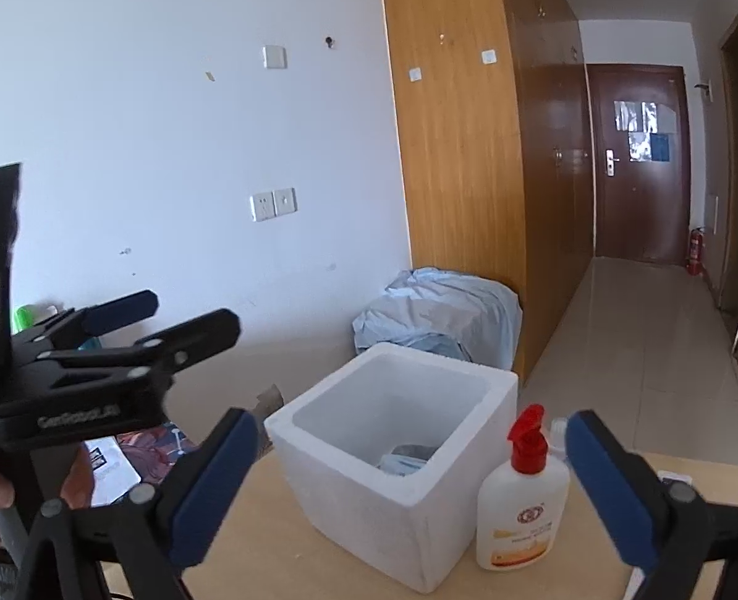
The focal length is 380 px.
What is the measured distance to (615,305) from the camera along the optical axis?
2342 millimetres

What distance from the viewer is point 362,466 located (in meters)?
0.261

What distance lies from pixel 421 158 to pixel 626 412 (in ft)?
4.928

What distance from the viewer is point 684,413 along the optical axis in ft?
3.992

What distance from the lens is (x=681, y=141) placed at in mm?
2433

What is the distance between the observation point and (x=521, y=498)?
0.788 ft

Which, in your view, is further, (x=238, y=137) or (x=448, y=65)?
(x=448, y=65)

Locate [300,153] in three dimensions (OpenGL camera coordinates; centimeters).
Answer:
(-25.4, 51.8, -126.9)

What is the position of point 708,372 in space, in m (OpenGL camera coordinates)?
(1.811, -0.391, -1.403)

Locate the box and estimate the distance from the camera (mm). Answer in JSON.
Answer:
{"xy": [373, 508], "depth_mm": 250}

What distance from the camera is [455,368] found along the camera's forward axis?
1.209 ft

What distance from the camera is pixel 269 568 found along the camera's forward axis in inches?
12.94

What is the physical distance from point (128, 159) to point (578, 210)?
9.139 ft

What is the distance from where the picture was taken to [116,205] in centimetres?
82.1

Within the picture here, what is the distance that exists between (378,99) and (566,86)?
58.66 inches

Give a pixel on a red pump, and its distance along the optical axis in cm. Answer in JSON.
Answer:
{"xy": [523, 508], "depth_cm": 24.2}

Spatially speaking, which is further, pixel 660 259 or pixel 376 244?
pixel 660 259

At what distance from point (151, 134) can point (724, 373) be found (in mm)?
2708

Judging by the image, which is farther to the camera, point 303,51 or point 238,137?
point 303,51
